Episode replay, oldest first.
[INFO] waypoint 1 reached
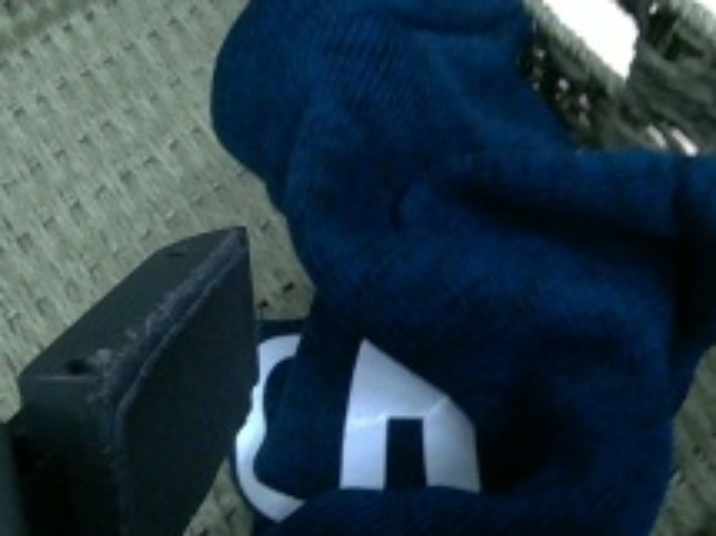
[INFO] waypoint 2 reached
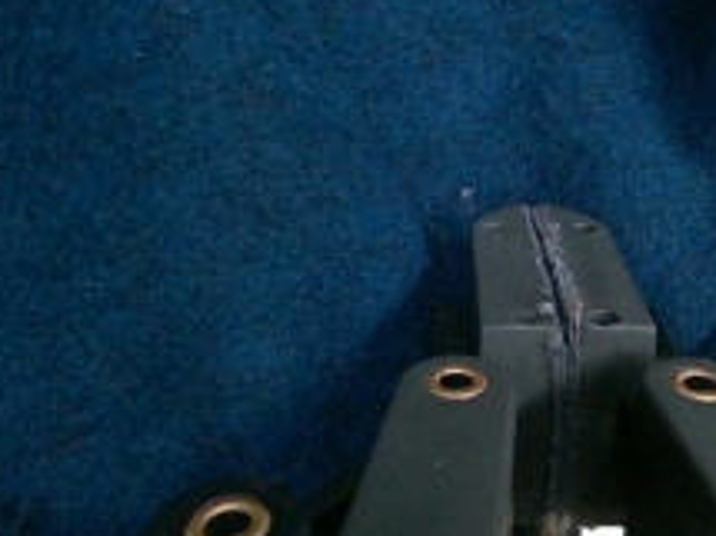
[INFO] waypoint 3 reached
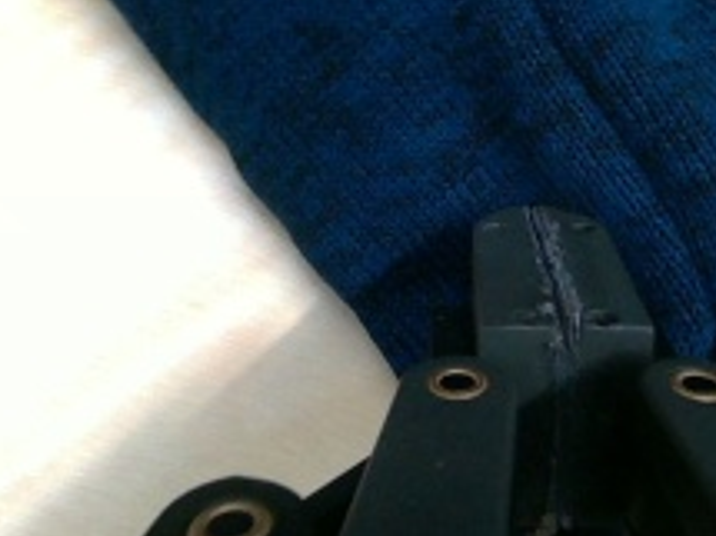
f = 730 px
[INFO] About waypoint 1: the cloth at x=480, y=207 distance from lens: 0.143 m
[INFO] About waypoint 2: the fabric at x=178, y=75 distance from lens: 0.108 m
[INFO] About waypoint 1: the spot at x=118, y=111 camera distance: 0.301 m
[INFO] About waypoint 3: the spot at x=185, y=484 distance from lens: 0.109 m
